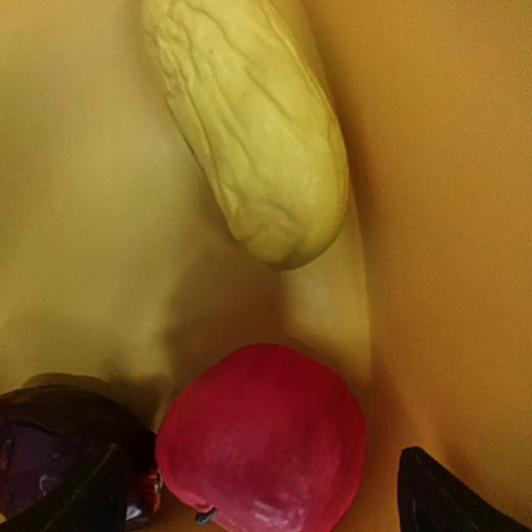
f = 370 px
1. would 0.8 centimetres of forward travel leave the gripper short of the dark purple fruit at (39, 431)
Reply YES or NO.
YES
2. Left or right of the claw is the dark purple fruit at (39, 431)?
left
